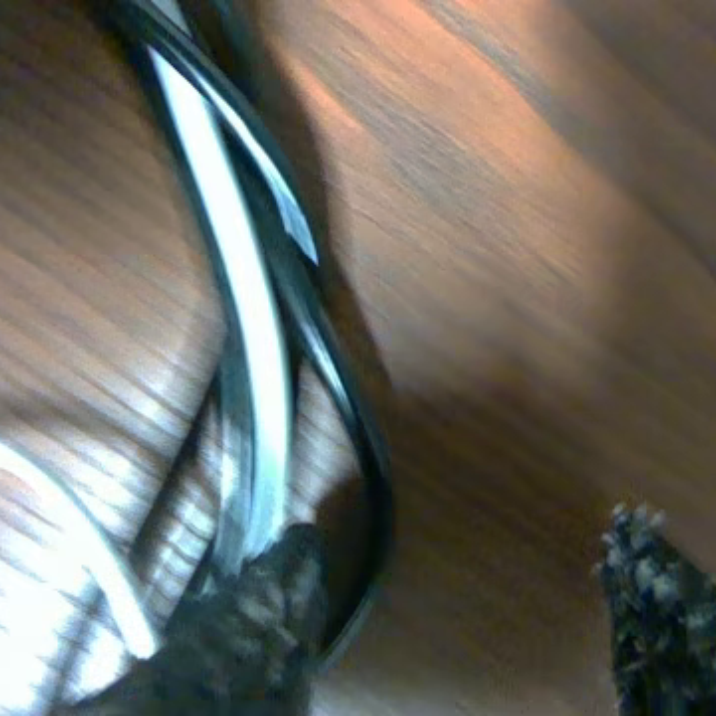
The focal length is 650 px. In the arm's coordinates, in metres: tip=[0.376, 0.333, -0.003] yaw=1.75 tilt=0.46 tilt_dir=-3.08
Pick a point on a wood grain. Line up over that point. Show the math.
Wood grain: at (705, 219)
Going straight down, the gripper lands at: (447, 582)
Error right in the image: about 0.039 m
Error up in the image: about 0.056 m
Image right, in the arm's axes = (cos(yaw), sin(yaw)) = (cos(1.75), sin(1.75)) = (-0.178, 0.984)
Image up, in the arm's axes = (-sin(yaw), cos(yaw)) = (-0.984, -0.178)
Move = error right * image right + error up * image up = 0.039 * (-0.178, 0.984) + 0.056 * (-0.984, -0.178) = (-0.062, 0.028) m
Target = tip + move = (0.376, 0.333) + (-0.062, 0.028) = (0.314, 0.361) m
Distance to move = sqrt((-0.062)^2 + 0.028^2) = 0.068 m
Lined up before moving (within 0.02 m)? 0.068 >= 0.02, so no
